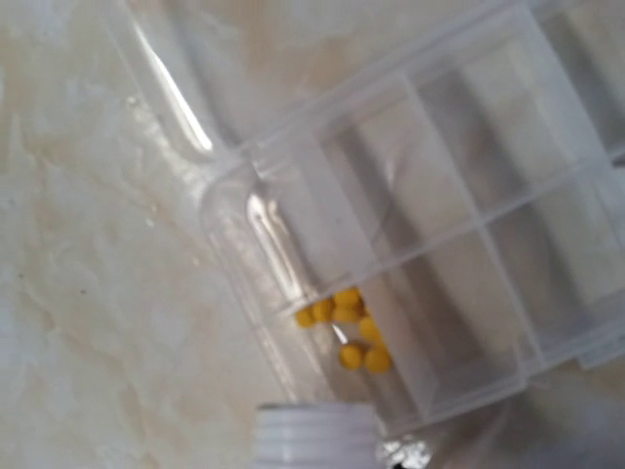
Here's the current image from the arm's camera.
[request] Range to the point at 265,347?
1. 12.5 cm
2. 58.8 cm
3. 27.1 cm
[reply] 1
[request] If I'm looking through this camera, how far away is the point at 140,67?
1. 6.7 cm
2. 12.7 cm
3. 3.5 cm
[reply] 2
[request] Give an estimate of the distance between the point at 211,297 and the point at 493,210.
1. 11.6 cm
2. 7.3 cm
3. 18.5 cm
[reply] 2
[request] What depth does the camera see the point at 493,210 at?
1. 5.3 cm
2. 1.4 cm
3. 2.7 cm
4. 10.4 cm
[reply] 4
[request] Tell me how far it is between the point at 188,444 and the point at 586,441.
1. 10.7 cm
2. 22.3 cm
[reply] 1
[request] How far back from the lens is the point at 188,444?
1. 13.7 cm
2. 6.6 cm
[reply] 1
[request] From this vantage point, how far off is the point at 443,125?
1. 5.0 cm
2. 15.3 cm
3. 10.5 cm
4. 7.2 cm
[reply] 3
